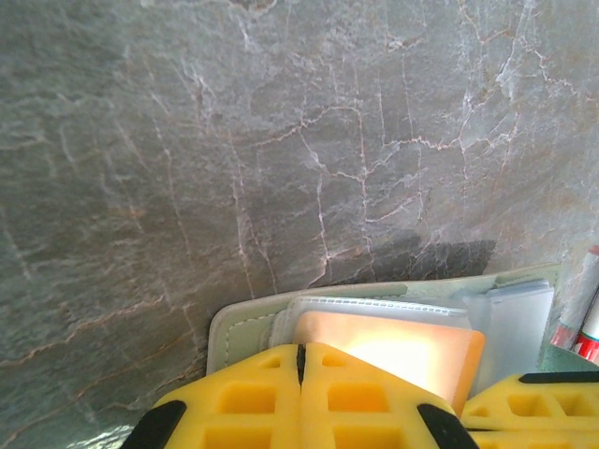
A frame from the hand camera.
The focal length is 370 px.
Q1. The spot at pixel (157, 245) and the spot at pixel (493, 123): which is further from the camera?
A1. In this photo, of the spot at pixel (157, 245) and the spot at pixel (493, 123), the more distant one is the spot at pixel (493, 123).

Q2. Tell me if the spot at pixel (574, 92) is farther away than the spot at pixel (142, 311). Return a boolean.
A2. true

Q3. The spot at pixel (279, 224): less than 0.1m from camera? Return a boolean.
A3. true

